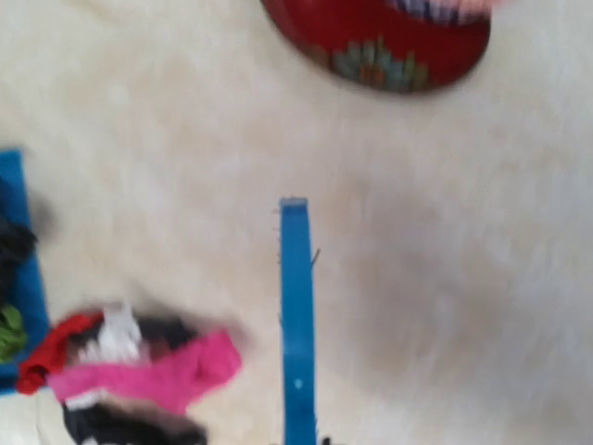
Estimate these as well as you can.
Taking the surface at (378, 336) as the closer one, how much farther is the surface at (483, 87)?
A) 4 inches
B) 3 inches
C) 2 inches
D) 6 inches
C
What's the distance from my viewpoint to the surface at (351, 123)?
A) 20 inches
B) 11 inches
B
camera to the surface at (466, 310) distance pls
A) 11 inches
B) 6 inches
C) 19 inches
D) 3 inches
A
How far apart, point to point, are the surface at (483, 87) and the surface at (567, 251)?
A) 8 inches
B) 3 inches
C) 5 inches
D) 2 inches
C
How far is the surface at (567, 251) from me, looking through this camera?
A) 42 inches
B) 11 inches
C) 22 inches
B
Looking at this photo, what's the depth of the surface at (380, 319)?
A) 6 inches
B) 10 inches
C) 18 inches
B
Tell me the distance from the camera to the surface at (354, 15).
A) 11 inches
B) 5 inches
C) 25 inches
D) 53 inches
A
